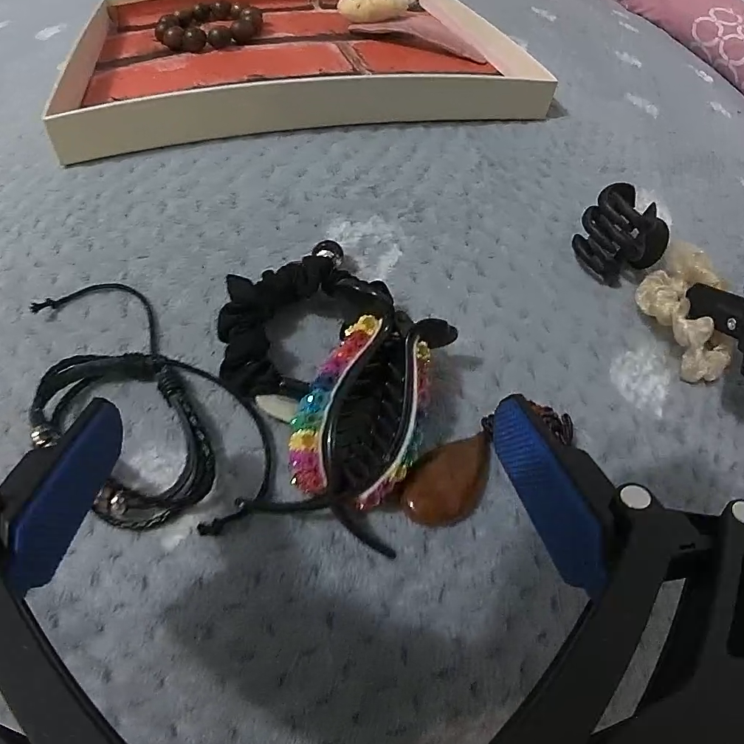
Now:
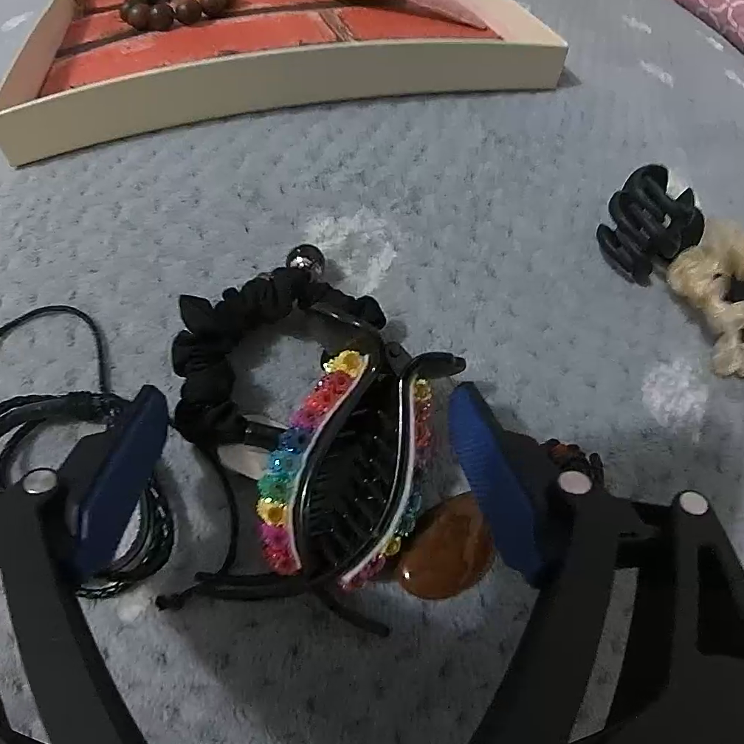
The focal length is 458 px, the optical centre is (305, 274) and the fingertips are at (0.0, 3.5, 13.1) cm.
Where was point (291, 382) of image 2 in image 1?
[315, 349]
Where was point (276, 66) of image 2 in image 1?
[300, 93]
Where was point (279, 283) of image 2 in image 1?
[308, 267]
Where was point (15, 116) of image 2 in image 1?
[68, 120]
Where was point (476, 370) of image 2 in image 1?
[467, 346]
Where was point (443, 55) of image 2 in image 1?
[447, 88]
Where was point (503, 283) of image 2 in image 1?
[490, 279]
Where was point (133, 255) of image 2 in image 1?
[179, 245]
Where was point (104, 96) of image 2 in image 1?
[148, 109]
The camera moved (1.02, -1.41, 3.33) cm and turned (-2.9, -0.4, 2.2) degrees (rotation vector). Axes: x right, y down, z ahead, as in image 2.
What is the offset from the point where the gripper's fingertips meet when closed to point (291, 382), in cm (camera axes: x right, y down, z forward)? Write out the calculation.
Same point in image 1: (315, 349)
Lens distortion: small
Corrected for the turn = (315, 349) rotated by (2.9, 0.4, -2.2) degrees = (321, 325)
Parallax in y = 325 - 382 = -57 px
Pixels from centre = 325 - 274 = 51 px
Depth = (focal length × move down - pixels from centre × move ahead) / parallax = (458 × (-1.41) - 51 × 3.33) / (-57) = (-645.78 - 169.83) / (-57) = -815.61 / (-57) = 14.3 cm
Right of the camera = (x - centre x) × depth / focal length = (291 - 305) × 14.3 / 458 = -0.4 cm
Down from the camera = (y - centre y) × depth / focal length = (382 - 274) × 14.3 / 458 = 3.4 cm
Offset = (right, down, depth) - fingertips = (-0.4, 3.4, 14.3) - (0.0, 3.5, 13.1) = (-0.4, -0.1, 1.2) cm
If I closed now, would that point be between the fingertips? maybe
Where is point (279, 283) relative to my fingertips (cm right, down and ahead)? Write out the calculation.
Same point in image 1: (308, 267)
Lens distortion: small
Corrected for the turn = (308, 267) rotated by (2.9, 0.4, -2.2) degrees = (310, 244)
Parallax in y = 244 - 283 = -39 px
Pixels from centre = 244 - 274 = -30 px
Depth = (focal length × move down - pixels from centre × move ahead) / parallax = (458 × (-1.41) - (-30) × 3.33) / (-39) = (-645.78 - (-99.9)) / (-39) = -545.88 / (-39) = 14.0 cm
Right of the camera = (x - centre x) × depth / focal length = (279 - 305) × 14.0 / 458 = -0.8 cm
Down from the camera = (y - centre y) × depth / focal length = (283 - 274) × 14.0 / 458 = 0.3 cm
Offset = (right, down, depth) - fingertips = (-0.8, 0.3, 14.0) - (0.0, 3.5, 13.1) = (-0.8, -3.2, 0.9) cm
If I closed now, would that point be between the fingertips? no
